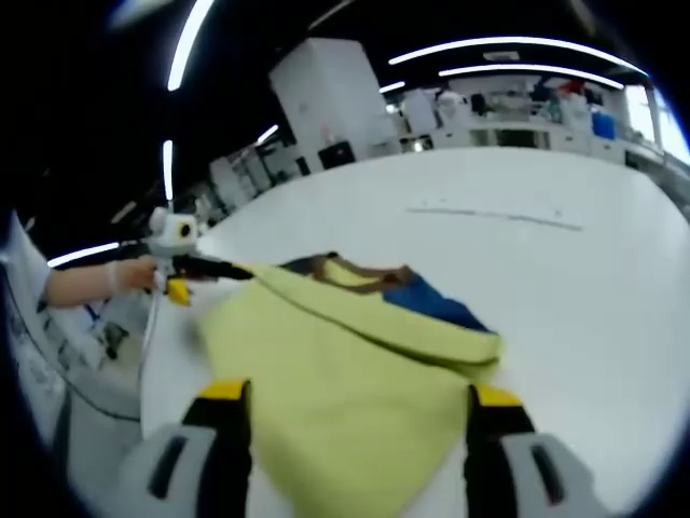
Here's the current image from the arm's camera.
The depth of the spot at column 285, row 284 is 28 cm.
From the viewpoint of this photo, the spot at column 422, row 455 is 10 cm away.
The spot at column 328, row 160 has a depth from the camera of 243 cm.
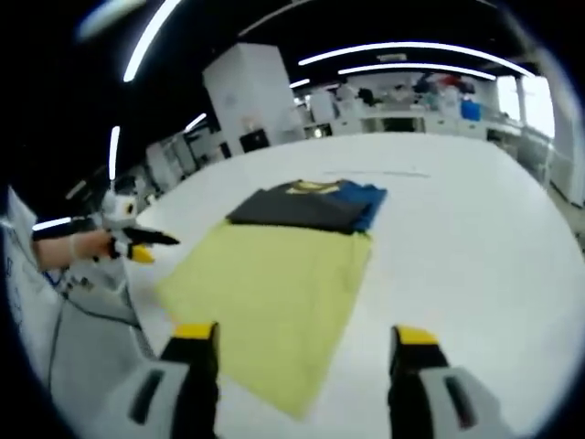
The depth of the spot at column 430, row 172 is 39 cm.
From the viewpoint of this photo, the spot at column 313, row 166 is 61 cm away.
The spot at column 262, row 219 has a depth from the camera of 38 cm.
